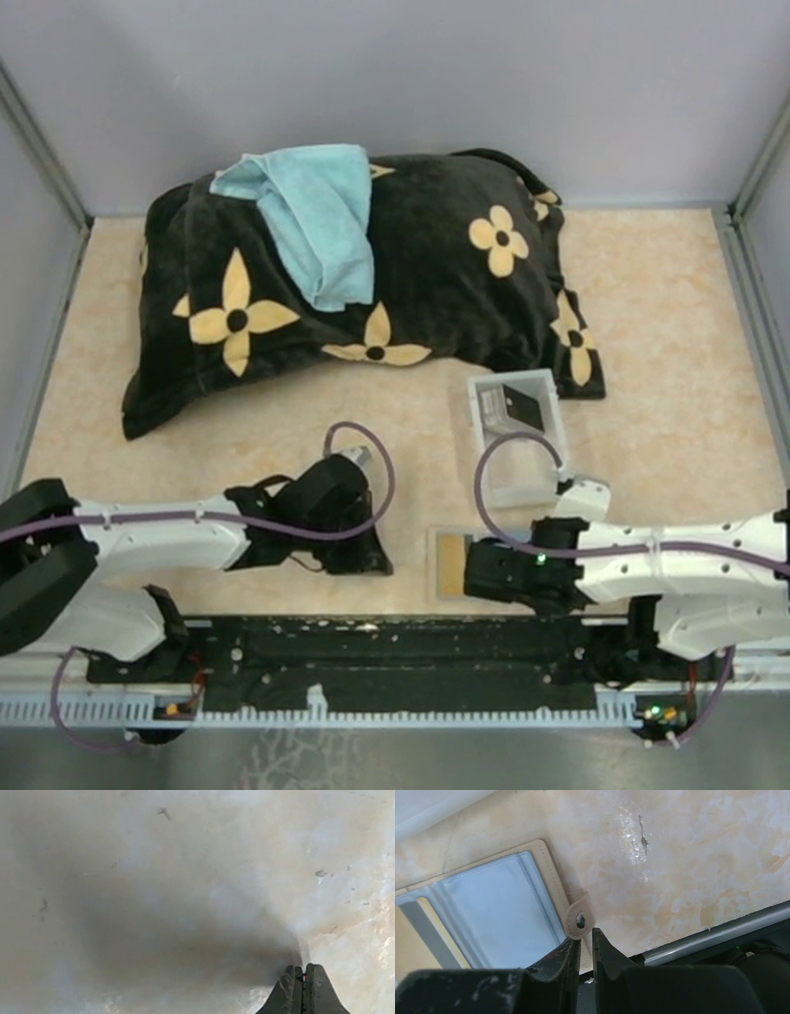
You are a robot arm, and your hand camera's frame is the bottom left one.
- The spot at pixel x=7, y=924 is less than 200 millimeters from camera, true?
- yep
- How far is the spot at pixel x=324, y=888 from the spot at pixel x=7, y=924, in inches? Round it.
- Just about 3 inches.
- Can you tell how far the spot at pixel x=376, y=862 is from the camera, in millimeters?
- I'd say 140 millimeters.
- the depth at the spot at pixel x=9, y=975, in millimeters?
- I'd estimate 113 millimeters.
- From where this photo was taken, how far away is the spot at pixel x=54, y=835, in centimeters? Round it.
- The camera is 10 centimeters from the spot at pixel x=54, y=835.
